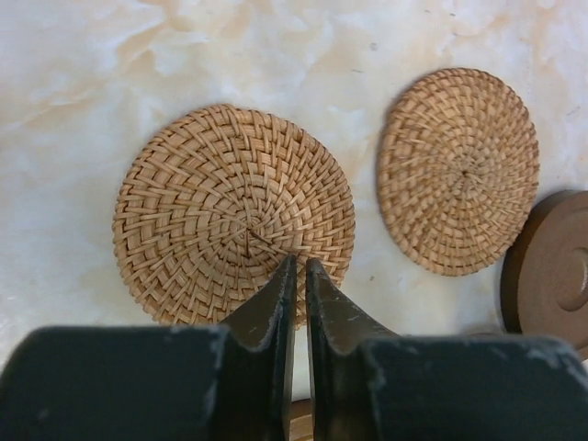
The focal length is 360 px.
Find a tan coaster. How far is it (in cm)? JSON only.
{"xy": [457, 161], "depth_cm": 18.0}
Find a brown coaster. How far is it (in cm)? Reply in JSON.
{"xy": [544, 288], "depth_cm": 21.6}
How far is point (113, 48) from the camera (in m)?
0.127
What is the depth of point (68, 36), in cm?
12.2
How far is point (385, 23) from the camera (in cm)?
16.3
